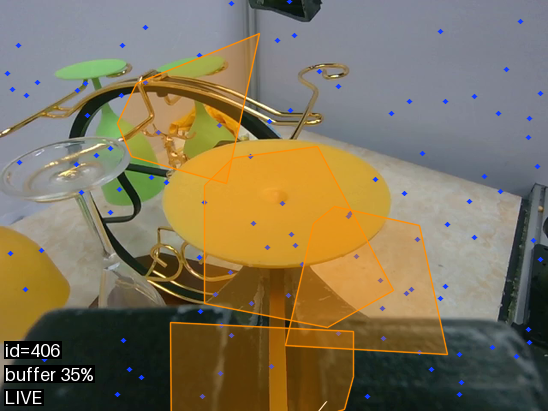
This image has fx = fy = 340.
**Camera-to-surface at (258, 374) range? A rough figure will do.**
~59 mm

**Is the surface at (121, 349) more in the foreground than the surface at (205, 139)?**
yes

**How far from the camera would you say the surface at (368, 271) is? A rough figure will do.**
~490 mm

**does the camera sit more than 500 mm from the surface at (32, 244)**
no

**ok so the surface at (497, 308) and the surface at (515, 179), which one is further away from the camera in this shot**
the surface at (515, 179)

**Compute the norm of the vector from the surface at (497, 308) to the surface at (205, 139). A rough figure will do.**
~436 mm

